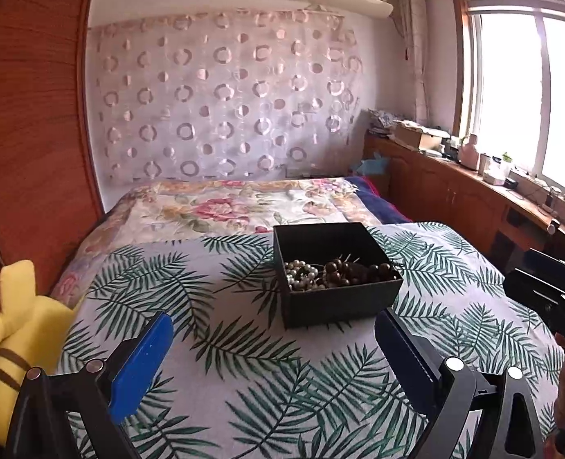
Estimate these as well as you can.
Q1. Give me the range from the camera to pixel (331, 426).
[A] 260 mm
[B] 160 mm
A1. B

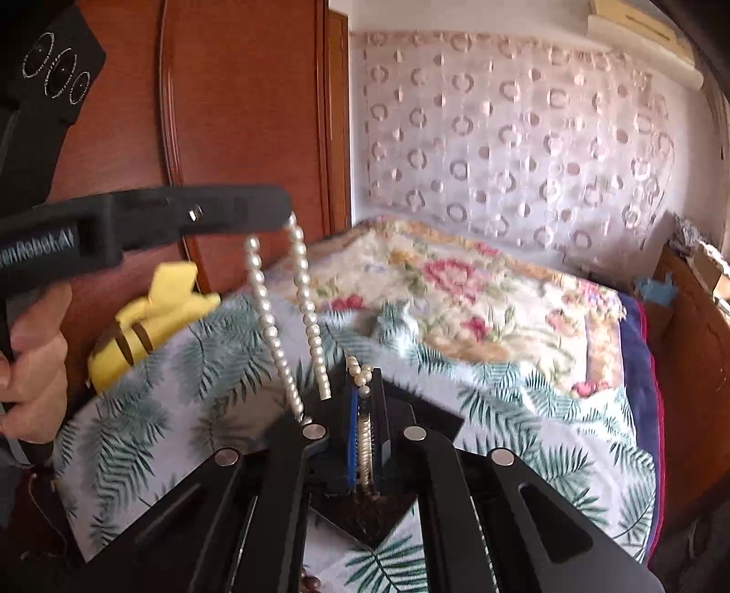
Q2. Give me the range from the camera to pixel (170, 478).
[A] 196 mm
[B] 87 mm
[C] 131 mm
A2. A

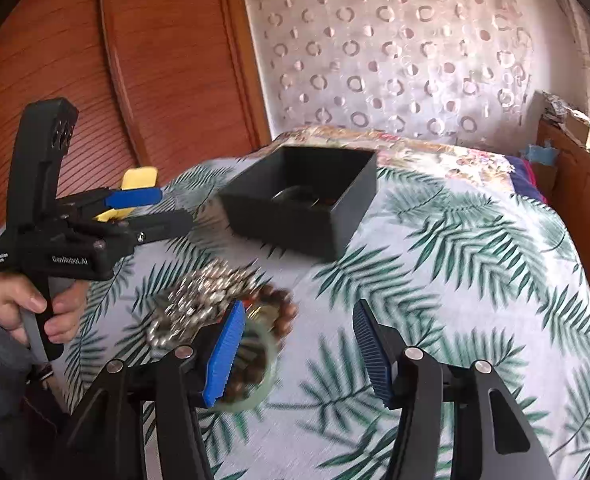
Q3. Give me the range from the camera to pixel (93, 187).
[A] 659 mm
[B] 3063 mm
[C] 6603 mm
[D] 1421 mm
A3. A

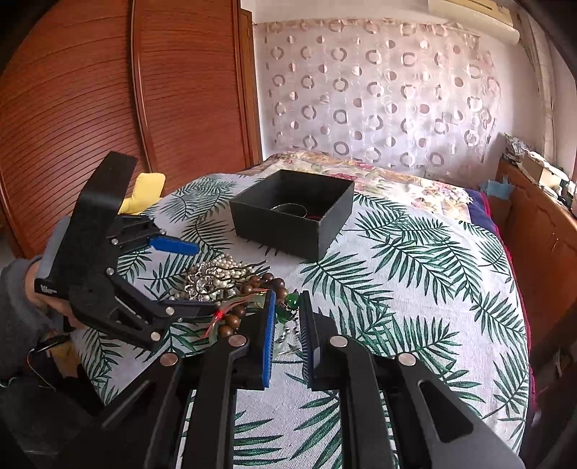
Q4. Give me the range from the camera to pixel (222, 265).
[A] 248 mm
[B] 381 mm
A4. A

